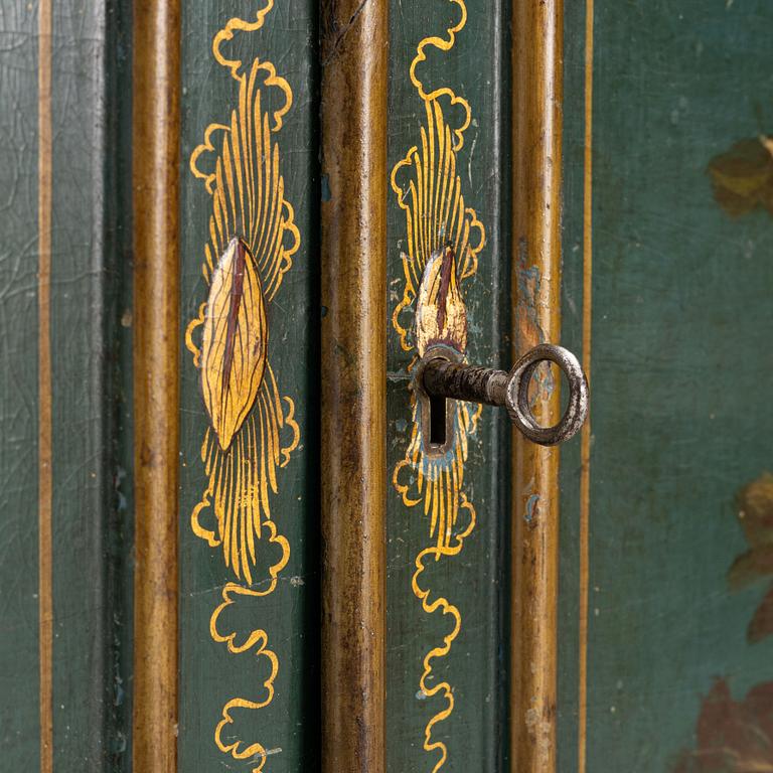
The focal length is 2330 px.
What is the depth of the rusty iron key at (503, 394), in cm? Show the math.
Endpoints: (424, 359), (582, 427)
Actual size ~ 4.8 cm
Size in pixels = sqrt((582 - 424)**2 + (427 - 359)**2) = 172 px
Distance from the camera = focal length * actual size / size in pixels = 2330 * 4.8 / 172 = 65.0 cm
